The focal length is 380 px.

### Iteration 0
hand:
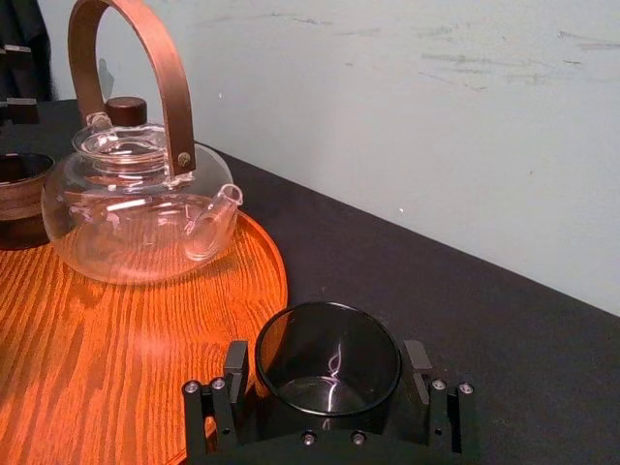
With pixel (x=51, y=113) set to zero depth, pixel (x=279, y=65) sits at -0.229 m.
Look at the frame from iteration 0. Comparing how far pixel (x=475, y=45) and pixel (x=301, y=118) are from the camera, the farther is pixel (x=301, y=118).

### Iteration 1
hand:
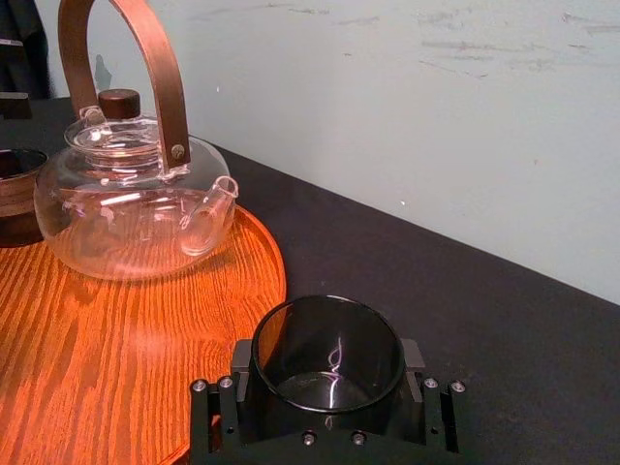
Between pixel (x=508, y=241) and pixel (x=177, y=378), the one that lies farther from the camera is pixel (x=508, y=241).
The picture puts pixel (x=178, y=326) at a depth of 0.240 m.
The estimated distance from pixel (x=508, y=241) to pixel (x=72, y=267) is 0.351 m.
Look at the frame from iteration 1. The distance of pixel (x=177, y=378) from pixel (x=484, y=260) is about 0.259 m.
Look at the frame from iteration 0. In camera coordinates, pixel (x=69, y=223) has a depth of 0.254 m.
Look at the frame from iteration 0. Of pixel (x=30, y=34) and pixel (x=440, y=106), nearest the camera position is pixel (x=440, y=106).
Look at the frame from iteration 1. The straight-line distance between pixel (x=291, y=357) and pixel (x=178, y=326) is 0.085 m.
